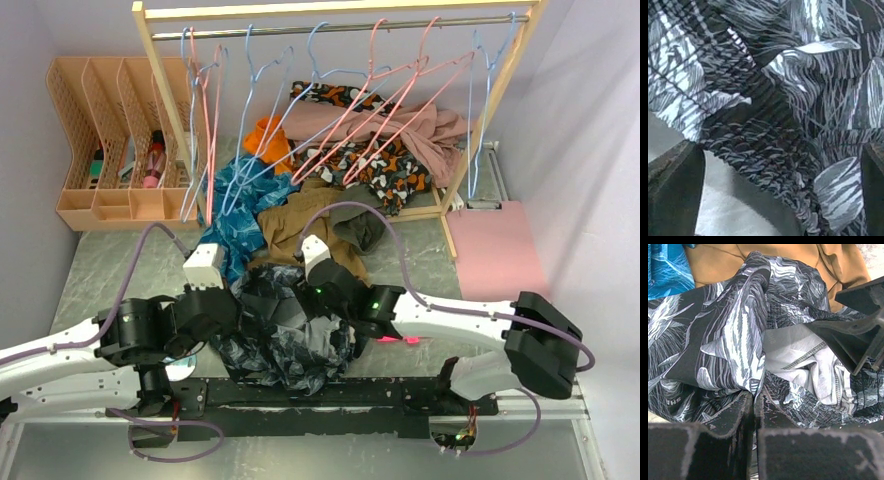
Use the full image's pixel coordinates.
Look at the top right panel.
Is the spot at pixel (x=807, y=133) located more distant from the camera compared to the spot at pixel (x=657, y=216)?

Yes.

Is the spot at pixel (x=728, y=141) located more distant from the camera compared to the spot at pixel (x=846, y=142)?

No.

Give me the depth of the spot at pixel (x=798, y=41).

It's 16.5 centimeters away.

distance from camera to the gathered waistband at (x=744, y=55)?

Its depth is about 15.3 centimeters.

Camera-to-spot at pixel (x=676, y=20) range?

14.9 centimeters or so.

